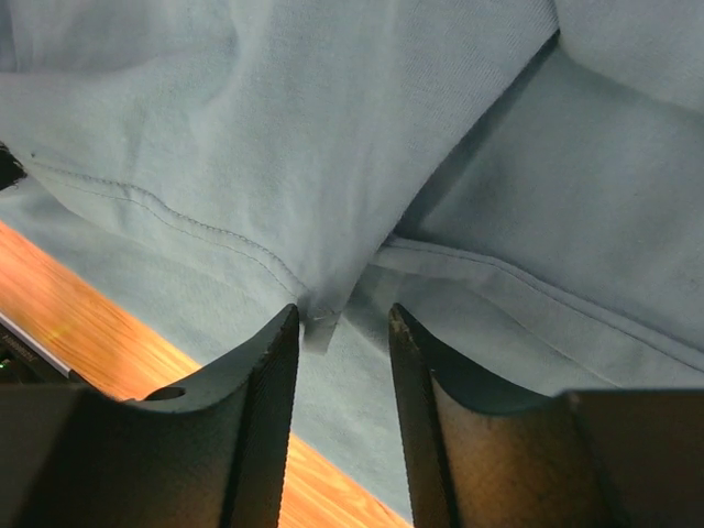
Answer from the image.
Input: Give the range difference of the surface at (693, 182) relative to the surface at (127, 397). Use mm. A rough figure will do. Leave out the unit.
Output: -184
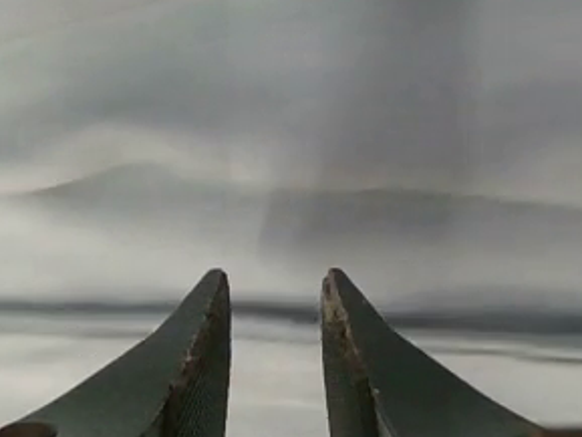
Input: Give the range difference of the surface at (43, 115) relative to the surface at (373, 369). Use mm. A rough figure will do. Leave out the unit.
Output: 65
